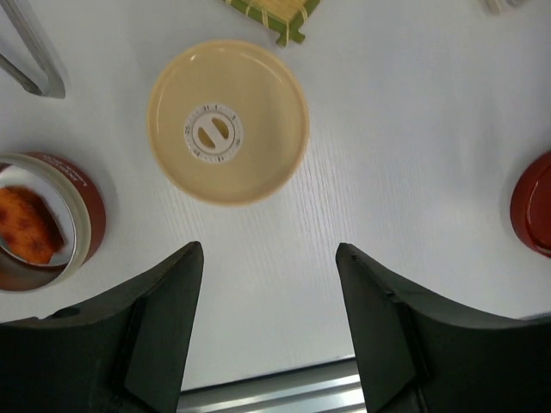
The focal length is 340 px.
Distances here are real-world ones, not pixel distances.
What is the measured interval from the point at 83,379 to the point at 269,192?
0.195 metres

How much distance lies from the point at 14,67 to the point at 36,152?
0.236 ft

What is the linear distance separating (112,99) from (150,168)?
0.219 feet

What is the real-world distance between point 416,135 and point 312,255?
15.0cm

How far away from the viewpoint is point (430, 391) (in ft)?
0.225

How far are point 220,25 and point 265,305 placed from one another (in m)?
0.265

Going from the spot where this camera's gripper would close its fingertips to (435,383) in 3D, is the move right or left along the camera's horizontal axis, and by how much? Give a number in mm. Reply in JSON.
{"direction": "right", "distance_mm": 33}

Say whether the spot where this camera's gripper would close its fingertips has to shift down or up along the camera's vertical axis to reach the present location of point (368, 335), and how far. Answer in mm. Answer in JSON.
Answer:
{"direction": "down", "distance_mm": 21}

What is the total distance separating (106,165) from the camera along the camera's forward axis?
1.000 feet

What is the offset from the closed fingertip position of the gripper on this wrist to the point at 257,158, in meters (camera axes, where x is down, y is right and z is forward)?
(-0.056, -0.012, 0.094)

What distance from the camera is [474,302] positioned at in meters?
0.357

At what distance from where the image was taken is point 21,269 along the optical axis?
0.991ft

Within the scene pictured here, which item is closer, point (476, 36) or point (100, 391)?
point (100, 391)

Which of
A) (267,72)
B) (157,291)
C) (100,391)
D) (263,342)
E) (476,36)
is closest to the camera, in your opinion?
(100,391)

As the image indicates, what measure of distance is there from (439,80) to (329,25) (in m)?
0.112

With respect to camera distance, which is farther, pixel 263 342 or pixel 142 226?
pixel 263 342

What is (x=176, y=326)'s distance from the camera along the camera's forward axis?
109 mm

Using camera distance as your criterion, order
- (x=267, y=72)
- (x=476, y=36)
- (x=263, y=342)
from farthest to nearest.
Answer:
(x=263, y=342) > (x=476, y=36) > (x=267, y=72)

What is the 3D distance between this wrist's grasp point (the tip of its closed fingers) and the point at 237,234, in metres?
0.181

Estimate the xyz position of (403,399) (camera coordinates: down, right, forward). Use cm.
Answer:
(4.6, 3.1, 8.0)

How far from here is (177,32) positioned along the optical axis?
282 millimetres

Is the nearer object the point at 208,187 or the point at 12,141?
the point at 208,187

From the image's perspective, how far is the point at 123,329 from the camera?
0.072 m

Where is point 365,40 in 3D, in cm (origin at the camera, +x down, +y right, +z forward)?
(-14.8, 7.7, 29.1)

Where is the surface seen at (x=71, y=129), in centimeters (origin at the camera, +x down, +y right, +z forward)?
(-7.1, -18.2, 29.6)

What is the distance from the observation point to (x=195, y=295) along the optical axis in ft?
0.440

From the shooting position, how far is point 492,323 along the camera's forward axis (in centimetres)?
6.6
